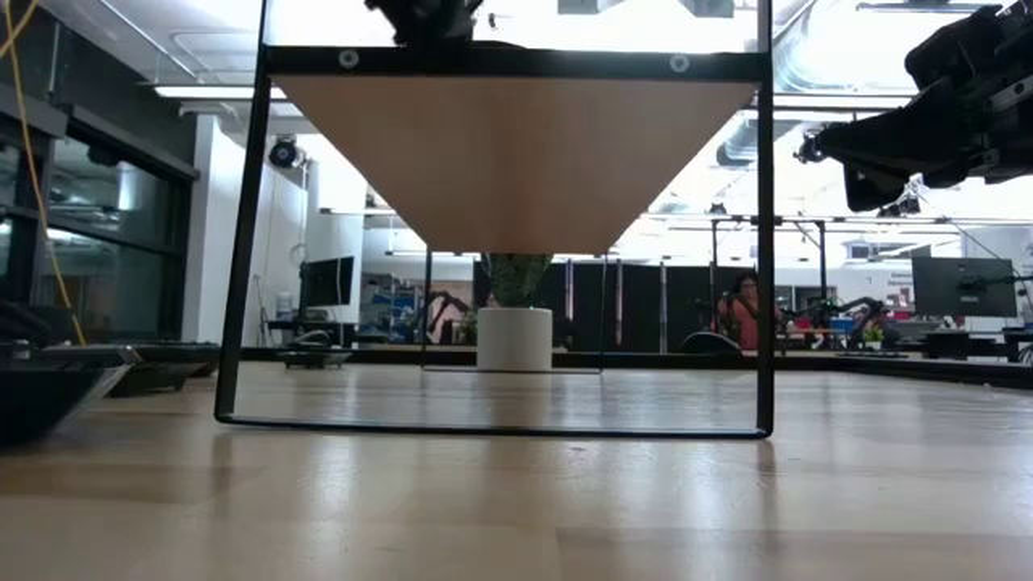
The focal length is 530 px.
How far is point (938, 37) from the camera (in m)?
0.378
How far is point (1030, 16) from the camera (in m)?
0.344
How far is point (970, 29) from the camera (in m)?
0.363
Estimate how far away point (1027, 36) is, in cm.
29.7
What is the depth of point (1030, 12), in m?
0.344
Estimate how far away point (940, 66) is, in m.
0.385
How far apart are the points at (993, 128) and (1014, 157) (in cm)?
2.8
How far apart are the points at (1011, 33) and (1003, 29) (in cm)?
0.6
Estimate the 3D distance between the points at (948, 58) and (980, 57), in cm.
2.0
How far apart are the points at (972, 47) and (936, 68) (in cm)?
2.7
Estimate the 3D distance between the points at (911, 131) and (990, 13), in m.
0.086
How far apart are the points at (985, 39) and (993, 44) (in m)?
0.007
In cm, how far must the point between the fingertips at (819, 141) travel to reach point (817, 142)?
0.2
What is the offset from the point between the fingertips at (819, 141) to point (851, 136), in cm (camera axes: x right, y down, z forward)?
1.7, 0.0, -1.0
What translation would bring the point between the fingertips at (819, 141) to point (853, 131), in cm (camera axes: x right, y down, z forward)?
1.8, -0.4, -1.0
